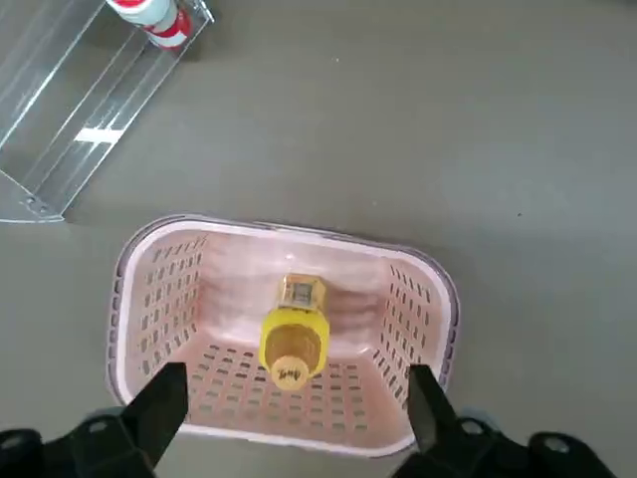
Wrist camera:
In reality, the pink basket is 7.9 in wide.
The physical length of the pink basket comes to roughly 11.8 in.
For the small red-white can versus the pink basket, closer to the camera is the small red-white can.
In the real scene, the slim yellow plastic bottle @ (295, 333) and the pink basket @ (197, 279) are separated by 8.2 in, point to point.
